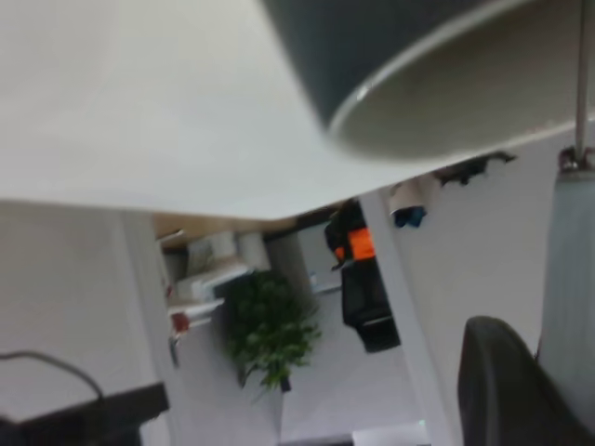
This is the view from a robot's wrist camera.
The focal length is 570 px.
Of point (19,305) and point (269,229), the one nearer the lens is point (19,305).
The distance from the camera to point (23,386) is 1.59 m.
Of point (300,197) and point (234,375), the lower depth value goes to point (300,197).
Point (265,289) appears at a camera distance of 7.43 m.
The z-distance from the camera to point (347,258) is 3.85 m.
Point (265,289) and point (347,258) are 3.71 m apart.
